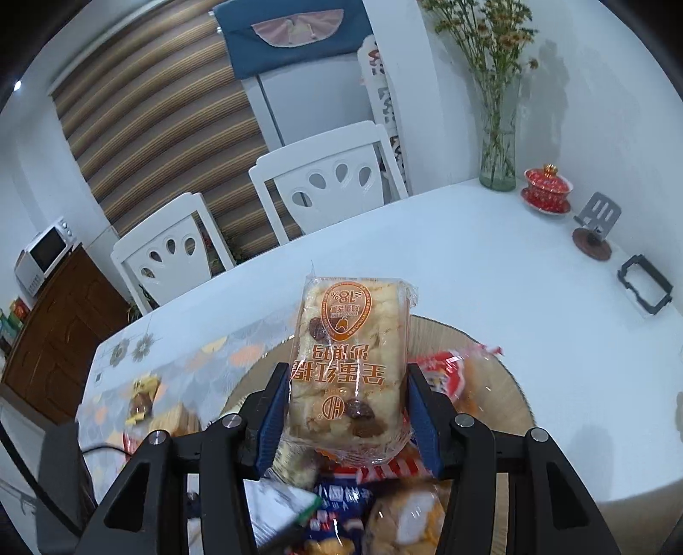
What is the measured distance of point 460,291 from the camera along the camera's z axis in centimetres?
34.0

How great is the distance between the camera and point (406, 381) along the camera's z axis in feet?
0.345

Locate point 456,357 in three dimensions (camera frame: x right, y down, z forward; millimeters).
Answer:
(81, 39, 174)

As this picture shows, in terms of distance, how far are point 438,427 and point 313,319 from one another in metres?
0.069

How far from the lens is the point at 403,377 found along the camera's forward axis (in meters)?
0.104

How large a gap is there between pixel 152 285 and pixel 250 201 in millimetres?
1073

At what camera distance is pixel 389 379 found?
3.98 inches

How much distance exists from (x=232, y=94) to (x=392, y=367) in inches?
65.64

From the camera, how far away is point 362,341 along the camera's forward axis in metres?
0.107

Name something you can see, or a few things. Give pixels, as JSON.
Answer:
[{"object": "clear-wrapped raisin cake pack", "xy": [350, 342]}]

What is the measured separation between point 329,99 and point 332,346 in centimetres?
102.5

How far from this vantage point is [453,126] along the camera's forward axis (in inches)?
17.97

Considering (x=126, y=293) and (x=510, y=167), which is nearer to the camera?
(x=510, y=167)

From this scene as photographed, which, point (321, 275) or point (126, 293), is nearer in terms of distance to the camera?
point (321, 275)

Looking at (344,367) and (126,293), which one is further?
(126,293)

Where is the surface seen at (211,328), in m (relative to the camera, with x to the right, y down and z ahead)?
(-0.231, 0.046, 0.420)

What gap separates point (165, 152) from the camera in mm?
1127

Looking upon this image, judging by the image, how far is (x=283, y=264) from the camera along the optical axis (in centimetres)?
48.7
